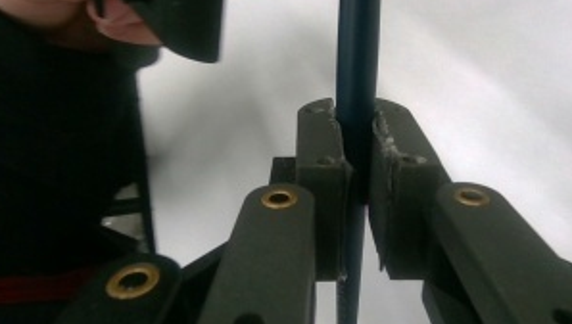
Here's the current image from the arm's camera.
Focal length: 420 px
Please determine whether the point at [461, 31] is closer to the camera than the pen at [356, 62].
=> no
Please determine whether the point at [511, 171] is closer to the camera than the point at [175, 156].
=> yes
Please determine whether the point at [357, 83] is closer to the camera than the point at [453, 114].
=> yes
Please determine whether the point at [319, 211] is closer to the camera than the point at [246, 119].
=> yes
